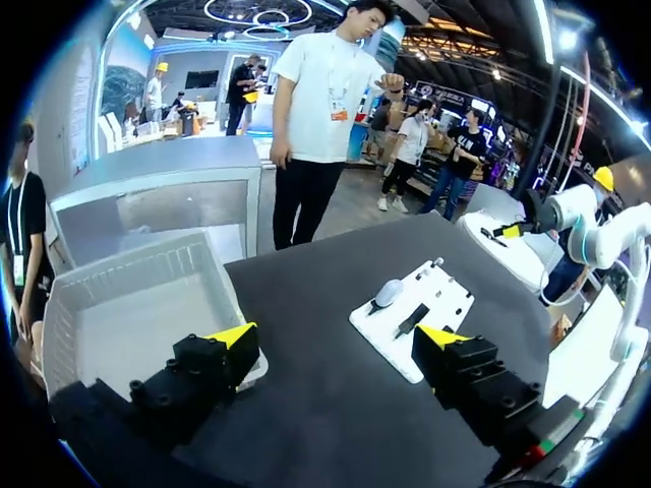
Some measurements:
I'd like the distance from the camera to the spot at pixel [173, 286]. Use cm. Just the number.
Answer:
27.4
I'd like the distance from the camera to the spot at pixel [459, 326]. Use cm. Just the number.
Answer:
35.7
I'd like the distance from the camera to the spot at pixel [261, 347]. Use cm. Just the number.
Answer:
24.7
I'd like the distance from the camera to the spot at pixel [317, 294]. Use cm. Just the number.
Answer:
35.0
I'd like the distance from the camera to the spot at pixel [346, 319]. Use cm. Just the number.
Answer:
32.1
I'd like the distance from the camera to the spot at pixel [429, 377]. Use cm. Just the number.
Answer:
8.0
